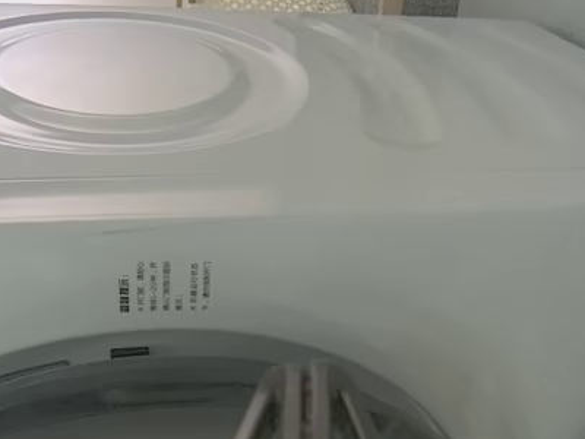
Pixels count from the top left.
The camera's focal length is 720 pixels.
### Where along the depth axis is point (518, 375), counting from the camera?
About 459 mm from the camera.

### Please determine whether point (461, 391) is closer to the camera than point (35, 404). Reply YES or NO.
NO.

### What's the camera depth reading for point (50, 302)?
Approximately 368 mm.

### How far away from the viewer does point (15, 123) sit?
About 405 mm from the camera.

### Depth estimate for point (12, 271), please.
It's about 356 mm away.

### From point (50, 302), how far is point (12, 271)?
That's roughly 25 mm.

### What's the straight distance from point (511, 217) over to point (461, 391)?
I get 124 mm.

### Looking at this photo, what's the depth of point (511, 217)?
Point (511, 217) sits about 401 mm away.

